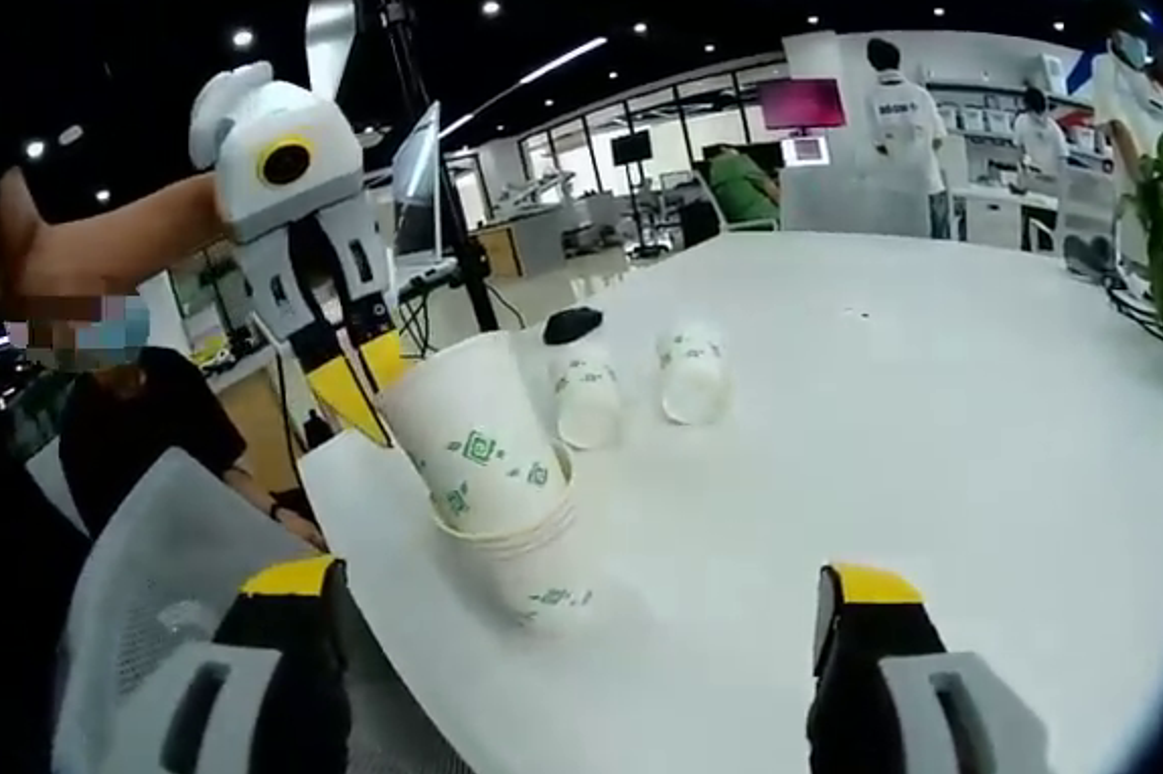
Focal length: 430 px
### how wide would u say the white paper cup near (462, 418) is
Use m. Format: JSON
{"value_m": 0.057}

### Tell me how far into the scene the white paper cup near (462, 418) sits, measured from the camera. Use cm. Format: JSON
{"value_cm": 16.8}

